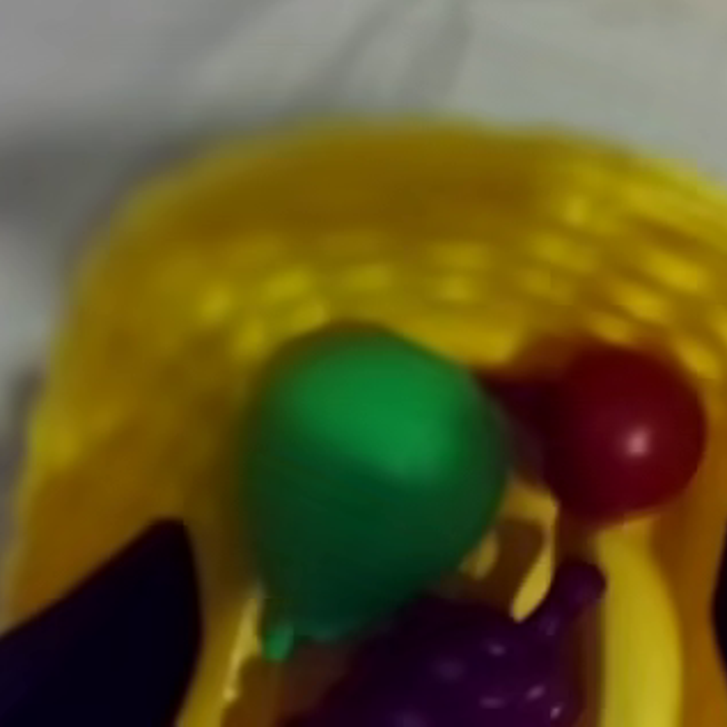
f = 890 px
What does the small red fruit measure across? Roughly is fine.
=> 0.04 m
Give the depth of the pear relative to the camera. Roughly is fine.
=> 0.21 m
